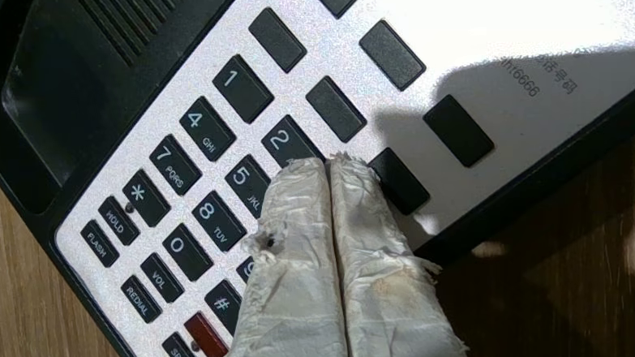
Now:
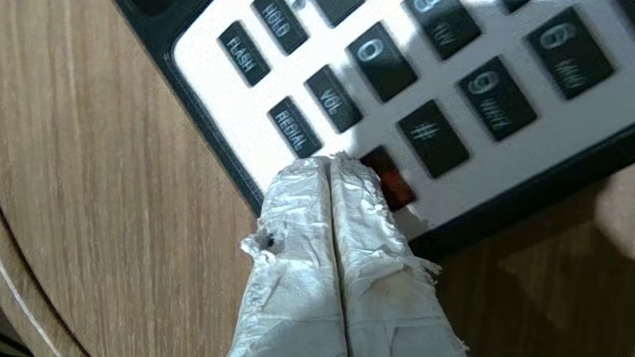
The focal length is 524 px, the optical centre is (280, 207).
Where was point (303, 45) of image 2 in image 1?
[138, 237]
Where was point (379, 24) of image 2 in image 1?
[183, 225]
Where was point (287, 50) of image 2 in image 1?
[128, 242]
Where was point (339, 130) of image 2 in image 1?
[170, 299]
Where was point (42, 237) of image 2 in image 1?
out of view
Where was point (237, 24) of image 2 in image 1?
[92, 222]
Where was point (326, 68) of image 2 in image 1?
[154, 255]
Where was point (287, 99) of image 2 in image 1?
[132, 276]
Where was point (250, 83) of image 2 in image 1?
[105, 265]
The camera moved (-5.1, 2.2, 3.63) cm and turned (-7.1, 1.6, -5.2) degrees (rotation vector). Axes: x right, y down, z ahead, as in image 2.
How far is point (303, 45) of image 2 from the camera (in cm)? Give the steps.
Match in image 1: (138, 237)
Lens distortion: small
Without the rotation = (138, 237) rotated by (7.1, -1.6, 5.2) degrees = (123, 158)
Parallax in x = 123 - 303 = -180 px
Pixels from centre = 123 - 280 = -157 px
Depth = (focal length * move right - pixels from centre * move ahead) / parallax = (524 * (-5.1) - (-157) * 3.63) / (-180) = (-2672.4 - (-569.91)) / (-180) = -2102.49 / (-180) = 11.7 cm
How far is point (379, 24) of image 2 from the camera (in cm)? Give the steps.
Match in image 1: (183, 225)
Lens distortion: small
Without the rotation = (183, 225) rotated by (7.1, -1.6, 5.2) degrees = (169, 150)
Parallax in x = 169 - 379 = -210 px
Pixels from centre = 169 - 280 = -111 px
Depth = (focal length * move right - pixels from centre * move ahead) / parallax = (524 * (-5.1) - (-111) * 3.63) / (-210) = (-2672.4 - (-402.93)) / (-210) = -2269.47 / (-210) = 10.8 cm
